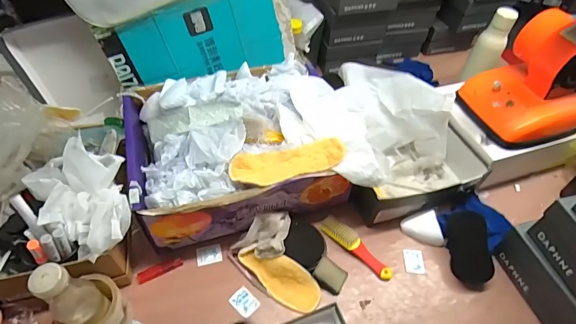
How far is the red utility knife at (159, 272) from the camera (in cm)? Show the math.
Edge pixels: (137, 280), (181, 259)
Real size across the line of sight ~ 8.7 cm
Size in pixels = sqrt((181 - 137)**2 + (280 - 259)**2) = 49 px
Focal length ~ 370 px
Distance from the camera = focal length * real size / size in pixels = 370 * 8.7 / 49 = 65.7 cm
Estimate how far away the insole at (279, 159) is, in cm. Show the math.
Edge pixels: (228, 173), (345, 153)
Real size across the line of sight ~ 20.6 cm
Size in pixels = sqrt((345 - 228)**2 + (173 - 153)**2) = 119 px
Distance from the camera = focal length * real size / size in pixels = 370 * 20.6 / 119 = 64.1 cm
